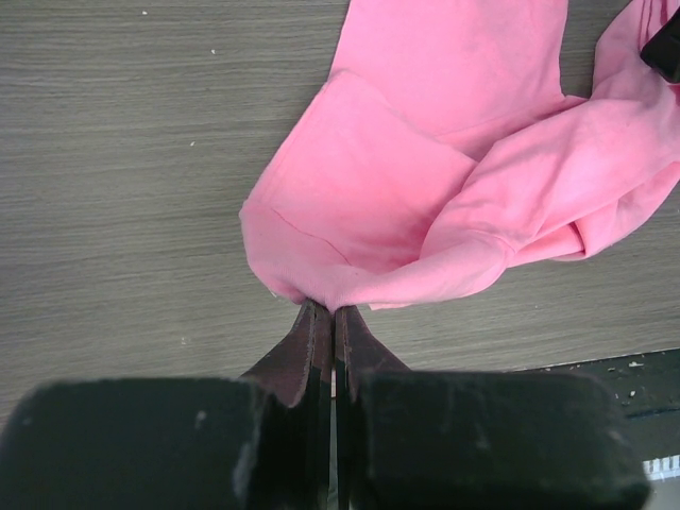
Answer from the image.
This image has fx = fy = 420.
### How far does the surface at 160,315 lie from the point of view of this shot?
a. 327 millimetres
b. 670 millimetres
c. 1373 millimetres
a

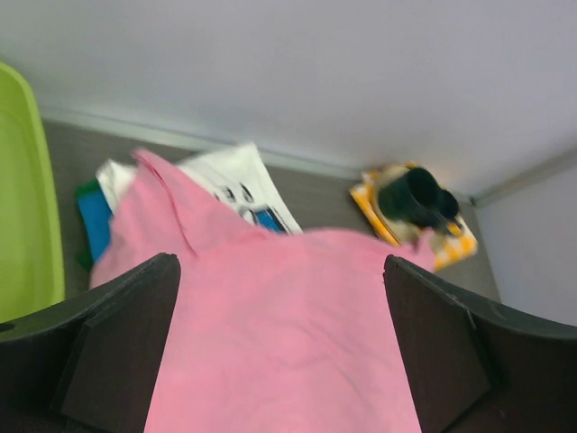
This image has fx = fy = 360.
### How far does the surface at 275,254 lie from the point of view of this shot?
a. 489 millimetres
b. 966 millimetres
a

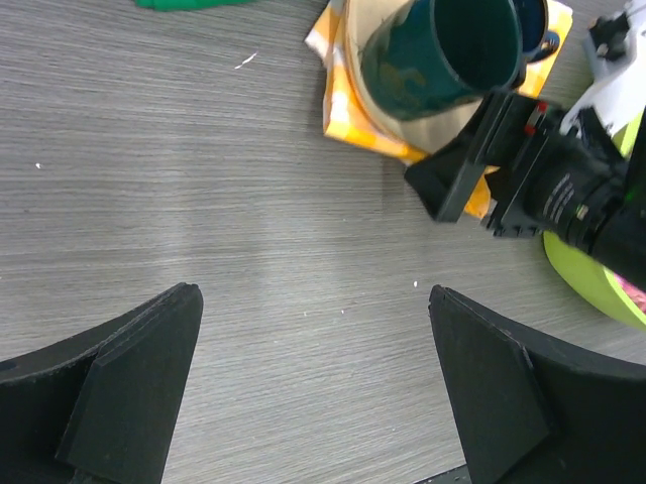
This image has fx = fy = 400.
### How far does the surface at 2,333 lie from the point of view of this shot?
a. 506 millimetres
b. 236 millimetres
b

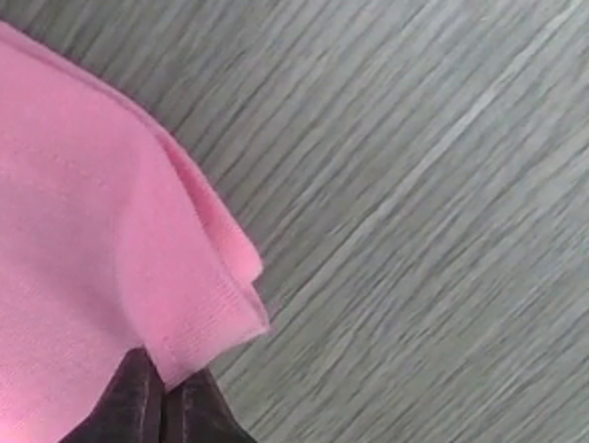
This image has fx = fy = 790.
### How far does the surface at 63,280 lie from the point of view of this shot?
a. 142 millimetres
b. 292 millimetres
a

